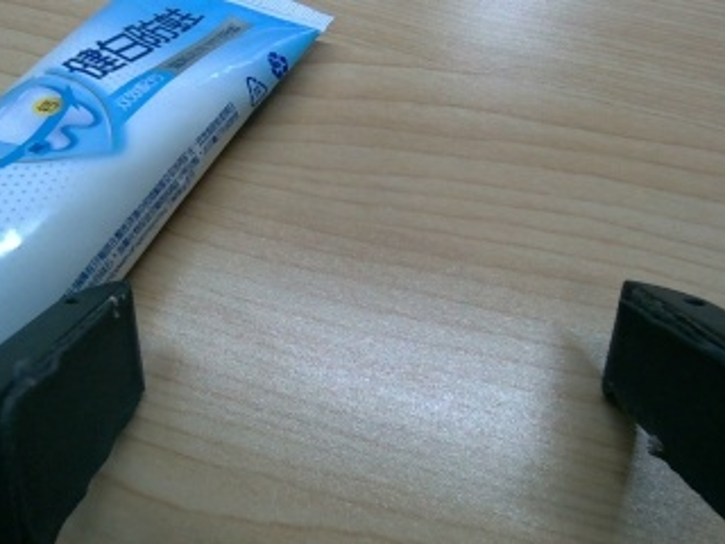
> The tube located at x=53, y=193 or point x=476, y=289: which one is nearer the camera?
the tube located at x=53, y=193
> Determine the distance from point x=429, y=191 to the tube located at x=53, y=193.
approx. 8.1 centimeters
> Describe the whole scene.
A blue and white tube with Chinese lettering lies on a light wooden surface at the upper left. Two black gripper fingers reach in from the lower left and right edges. The surface between them is empty, with light reflecting off it.
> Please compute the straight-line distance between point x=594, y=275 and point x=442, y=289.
approx. 3.5 centimeters
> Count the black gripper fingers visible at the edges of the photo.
Two gripper fingers
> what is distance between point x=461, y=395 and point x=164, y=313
approx. 6.5 centimeters
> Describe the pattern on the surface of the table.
Light wood grain
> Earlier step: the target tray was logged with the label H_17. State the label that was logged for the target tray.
The target tray was logged with the label H_17.
